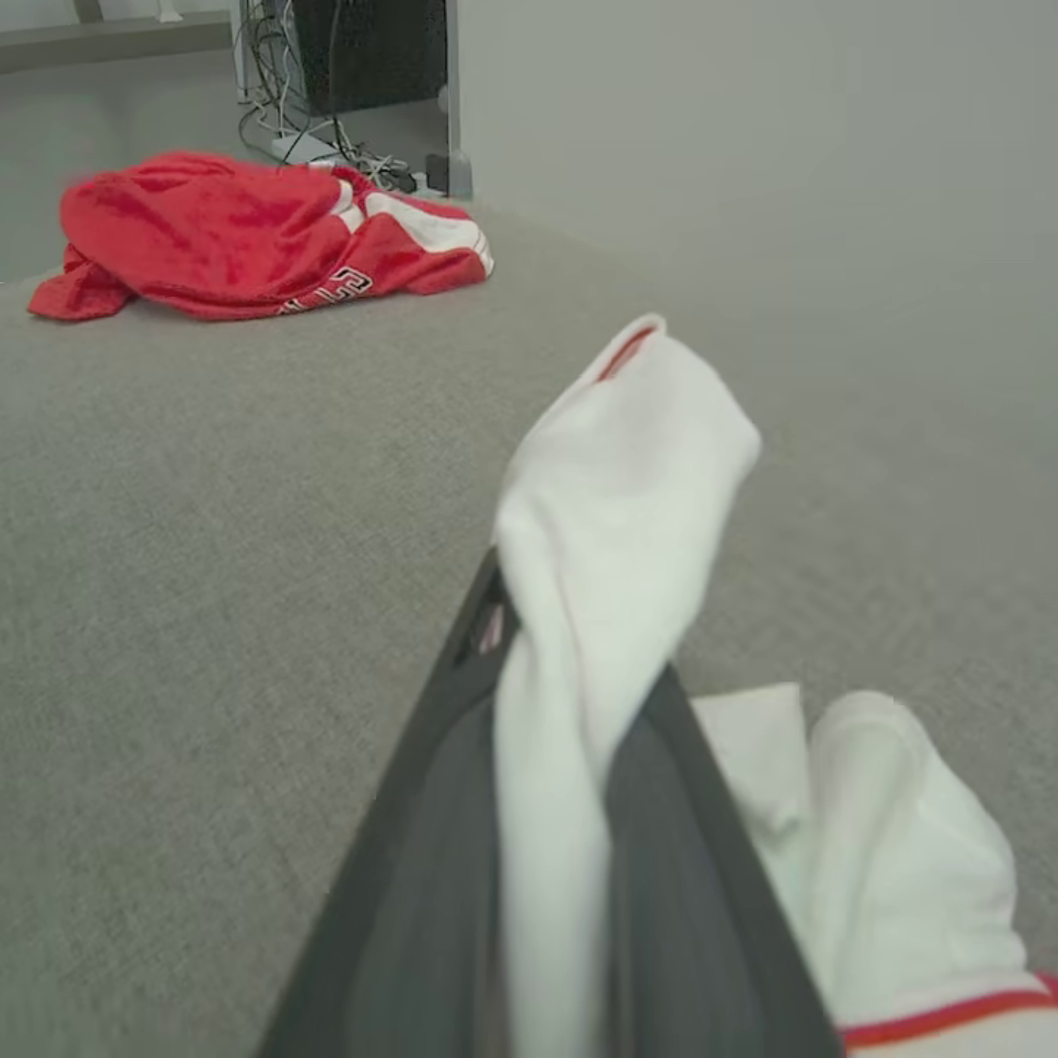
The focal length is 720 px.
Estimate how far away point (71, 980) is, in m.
0.148
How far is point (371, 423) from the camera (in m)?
0.287
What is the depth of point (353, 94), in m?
1.754
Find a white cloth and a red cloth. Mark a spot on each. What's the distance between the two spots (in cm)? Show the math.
White cloth: at (613, 597), depth ≈ 8.5 cm
Red cloth: at (221, 237), depth ≈ 37.9 cm
Gap in the image plane ≈ 24.7 cm
Depth gap = 37.9 − 8.5 = 29.4 cm
Straight-line distance = √(gap in the image plane² + depth gap²) = √(24.7² + 29.4²) = 38.4 cm
